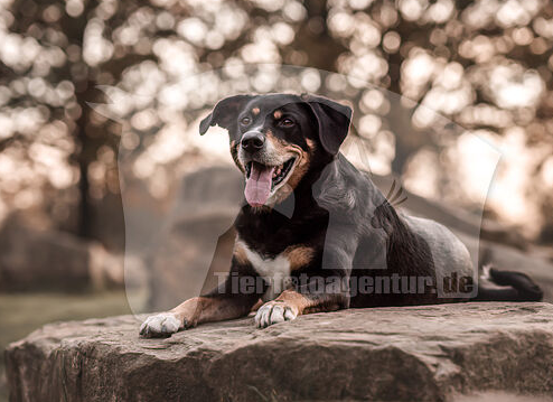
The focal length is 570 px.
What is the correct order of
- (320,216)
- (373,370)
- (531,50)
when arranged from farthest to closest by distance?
(531,50), (320,216), (373,370)

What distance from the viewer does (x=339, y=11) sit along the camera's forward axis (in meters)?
11.5

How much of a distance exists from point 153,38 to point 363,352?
11.5 metres

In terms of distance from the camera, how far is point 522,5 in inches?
460

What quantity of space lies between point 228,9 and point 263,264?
872 cm

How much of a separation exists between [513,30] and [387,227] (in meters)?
9.54

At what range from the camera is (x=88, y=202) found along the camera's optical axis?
16.0 meters

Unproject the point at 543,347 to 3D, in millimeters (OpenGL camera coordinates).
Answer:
(1319, -724, -2758)

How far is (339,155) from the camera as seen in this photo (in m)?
3.73

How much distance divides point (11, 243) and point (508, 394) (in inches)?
549

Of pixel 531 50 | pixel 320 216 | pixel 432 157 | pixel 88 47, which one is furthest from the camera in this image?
pixel 88 47

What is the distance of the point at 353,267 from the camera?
3.60 m

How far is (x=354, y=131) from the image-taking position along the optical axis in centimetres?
436

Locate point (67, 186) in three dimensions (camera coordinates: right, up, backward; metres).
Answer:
(-5.87, 0.40, -16.32)

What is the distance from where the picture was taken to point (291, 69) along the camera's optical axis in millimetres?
4894

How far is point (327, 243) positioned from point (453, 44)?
30.8ft

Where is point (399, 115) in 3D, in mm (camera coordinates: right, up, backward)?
(1127, 782, -5240)

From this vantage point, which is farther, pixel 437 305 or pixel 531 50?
pixel 531 50

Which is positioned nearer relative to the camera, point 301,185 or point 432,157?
point 301,185

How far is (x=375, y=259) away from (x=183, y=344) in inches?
51.6

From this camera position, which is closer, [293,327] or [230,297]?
[293,327]

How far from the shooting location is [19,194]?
15.7 m

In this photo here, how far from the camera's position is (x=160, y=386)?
307 cm
